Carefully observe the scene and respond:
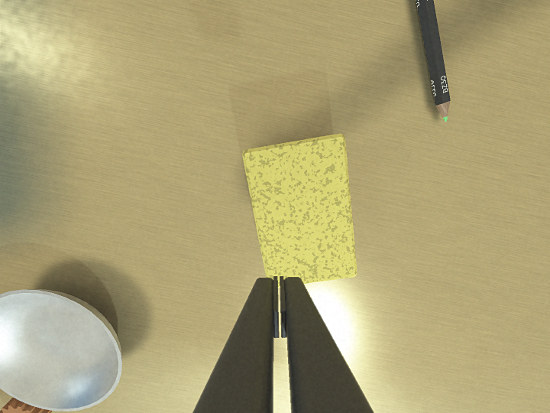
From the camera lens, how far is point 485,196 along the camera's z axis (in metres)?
0.19

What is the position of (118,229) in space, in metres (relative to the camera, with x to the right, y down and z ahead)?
(-0.132, 0.020, 0.204)

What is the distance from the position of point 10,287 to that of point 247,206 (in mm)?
230

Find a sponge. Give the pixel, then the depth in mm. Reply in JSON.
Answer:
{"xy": [303, 208], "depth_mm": 162}

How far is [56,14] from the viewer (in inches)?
6.50

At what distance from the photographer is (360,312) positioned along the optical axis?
222mm

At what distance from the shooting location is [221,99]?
0.18m

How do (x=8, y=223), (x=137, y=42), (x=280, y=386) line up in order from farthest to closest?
(x=280, y=386) > (x=8, y=223) > (x=137, y=42)

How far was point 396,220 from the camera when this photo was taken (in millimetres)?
199

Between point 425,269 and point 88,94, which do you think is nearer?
point 88,94

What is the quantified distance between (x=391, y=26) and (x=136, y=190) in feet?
0.72

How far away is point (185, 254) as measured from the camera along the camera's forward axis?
0.687 feet

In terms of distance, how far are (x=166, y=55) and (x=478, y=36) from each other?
214 mm

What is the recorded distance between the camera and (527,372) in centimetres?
23.7

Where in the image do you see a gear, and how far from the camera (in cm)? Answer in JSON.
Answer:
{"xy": [21, 408], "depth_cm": 23.5}

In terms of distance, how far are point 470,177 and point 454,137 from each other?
1.38 inches

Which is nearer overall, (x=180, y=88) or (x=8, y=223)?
(x=180, y=88)

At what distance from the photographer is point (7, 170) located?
0.632 feet

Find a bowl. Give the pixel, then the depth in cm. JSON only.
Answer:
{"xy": [56, 350], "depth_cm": 23.2}

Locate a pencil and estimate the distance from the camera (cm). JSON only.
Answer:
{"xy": [434, 55], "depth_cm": 16.0}

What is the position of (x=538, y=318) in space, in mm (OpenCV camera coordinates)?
(239, 102, 221)
